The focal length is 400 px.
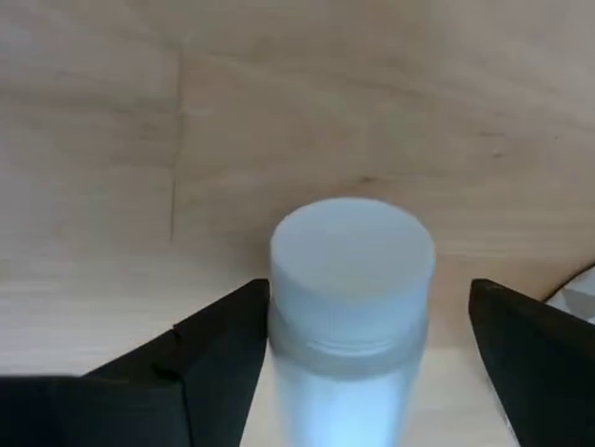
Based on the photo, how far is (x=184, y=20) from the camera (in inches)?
2.94

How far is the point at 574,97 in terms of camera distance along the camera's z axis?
10.0 cm

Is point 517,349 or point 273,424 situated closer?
point 517,349

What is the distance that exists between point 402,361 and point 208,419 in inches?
1.75

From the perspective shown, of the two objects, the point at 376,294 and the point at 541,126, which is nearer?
the point at 376,294

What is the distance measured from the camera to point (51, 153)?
0.084 m

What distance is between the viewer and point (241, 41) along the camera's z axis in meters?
0.078

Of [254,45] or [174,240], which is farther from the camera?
[174,240]

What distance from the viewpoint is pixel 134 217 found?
9.6 centimetres

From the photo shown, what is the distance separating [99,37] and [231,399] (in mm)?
71

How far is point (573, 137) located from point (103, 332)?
0.143m

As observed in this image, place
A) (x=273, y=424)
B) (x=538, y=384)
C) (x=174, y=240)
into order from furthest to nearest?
(x=273, y=424), (x=174, y=240), (x=538, y=384)

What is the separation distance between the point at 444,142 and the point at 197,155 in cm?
6.1

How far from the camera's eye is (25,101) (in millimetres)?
78

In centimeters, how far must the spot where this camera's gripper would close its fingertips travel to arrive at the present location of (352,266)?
2.7

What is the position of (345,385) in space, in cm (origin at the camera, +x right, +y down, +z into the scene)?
(1.1, 3.6, 8.9)

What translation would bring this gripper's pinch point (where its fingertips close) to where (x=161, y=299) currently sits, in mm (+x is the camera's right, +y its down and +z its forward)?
(-56, 1, 5)

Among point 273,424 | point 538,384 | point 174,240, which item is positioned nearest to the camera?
point 538,384

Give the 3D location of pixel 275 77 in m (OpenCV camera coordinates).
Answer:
(-0.004, -0.030, 0.083)

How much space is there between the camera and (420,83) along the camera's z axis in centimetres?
9.0

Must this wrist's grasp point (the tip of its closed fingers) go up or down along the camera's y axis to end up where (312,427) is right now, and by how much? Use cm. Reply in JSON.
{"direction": "down", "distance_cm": 3.2}

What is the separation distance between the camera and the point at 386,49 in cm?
8.4

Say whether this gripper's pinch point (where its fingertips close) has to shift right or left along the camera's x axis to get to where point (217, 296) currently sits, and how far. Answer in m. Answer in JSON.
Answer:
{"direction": "left", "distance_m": 0.042}

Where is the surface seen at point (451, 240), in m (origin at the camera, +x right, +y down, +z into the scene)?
(0.048, 0.005, 0.122)

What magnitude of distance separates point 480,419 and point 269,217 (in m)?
0.184

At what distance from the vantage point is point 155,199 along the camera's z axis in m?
0.094

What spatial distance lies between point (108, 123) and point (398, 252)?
0.065 m
